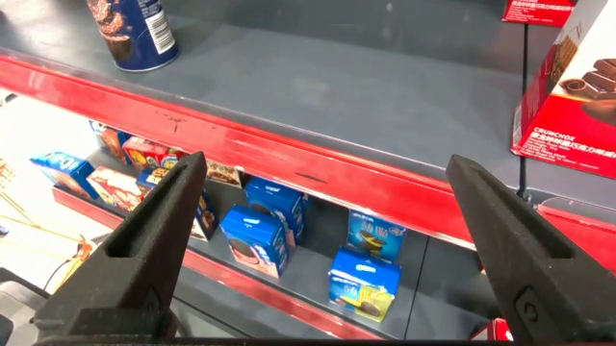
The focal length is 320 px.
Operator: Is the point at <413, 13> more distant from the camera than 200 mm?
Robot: yes
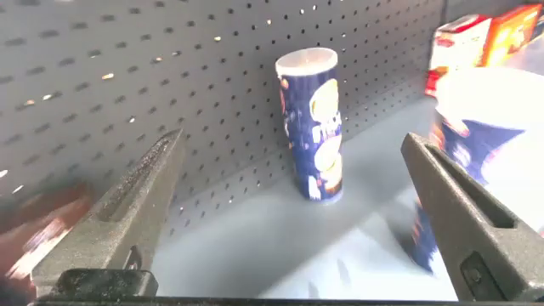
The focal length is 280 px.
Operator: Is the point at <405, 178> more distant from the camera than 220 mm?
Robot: yes
